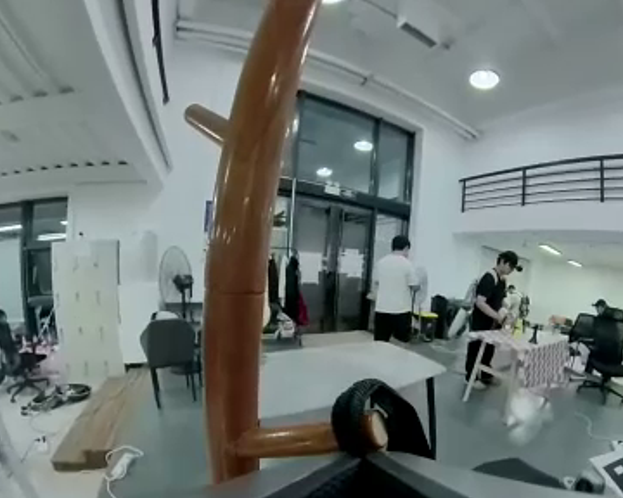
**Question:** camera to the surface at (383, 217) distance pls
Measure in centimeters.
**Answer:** 541.8

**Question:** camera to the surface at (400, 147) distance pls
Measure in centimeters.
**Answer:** 572.7

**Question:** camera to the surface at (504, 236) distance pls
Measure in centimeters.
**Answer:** 495.1

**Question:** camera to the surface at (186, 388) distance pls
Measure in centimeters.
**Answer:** 239.7

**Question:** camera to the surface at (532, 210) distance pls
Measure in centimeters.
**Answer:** 411.9

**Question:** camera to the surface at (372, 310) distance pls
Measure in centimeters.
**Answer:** 495.6

